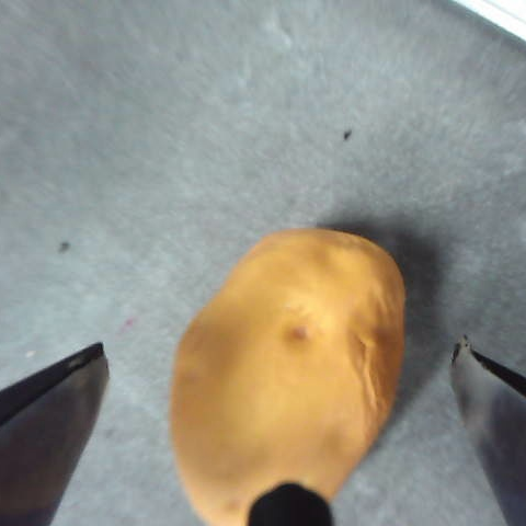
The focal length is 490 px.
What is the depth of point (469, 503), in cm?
16.1
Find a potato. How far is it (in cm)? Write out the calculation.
Location: (289, 367)
Endpoints: (173, 374), (398, 380)
Size in pixels = √((398 - 173)² + (380 - 374)²) = 225 px
Physical size ≈ 6.2 cm
Distance = focal length · physical size / size in pixels = 490 · 6.2 / 225 = 13.5 cm
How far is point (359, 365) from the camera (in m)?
0.125
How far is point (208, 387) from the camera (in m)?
0.130
